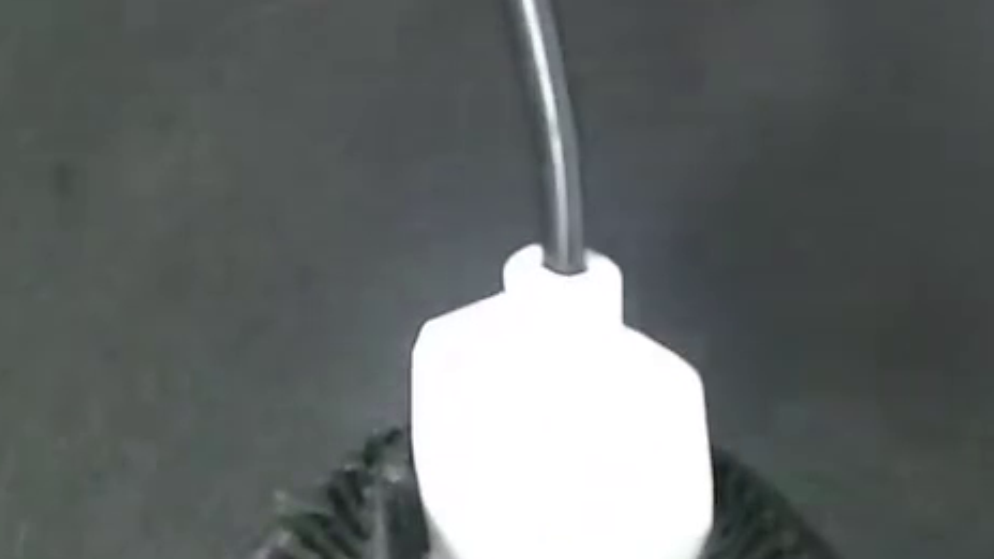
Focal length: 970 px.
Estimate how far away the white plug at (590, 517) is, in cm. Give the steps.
Physical size ≈ 3.2 cm
Edge pixels: (433, 544), (710, 498)
Apparent size = sqrt((710 - 433)^2 + (544 - 498)^2) = 281 px
Distance from the camera = focal length * physical size / apparent size = 970 * 3.2 / 281 = 11.0 cm
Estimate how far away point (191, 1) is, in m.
0.14
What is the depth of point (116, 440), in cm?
17.5
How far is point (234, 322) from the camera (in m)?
0.16
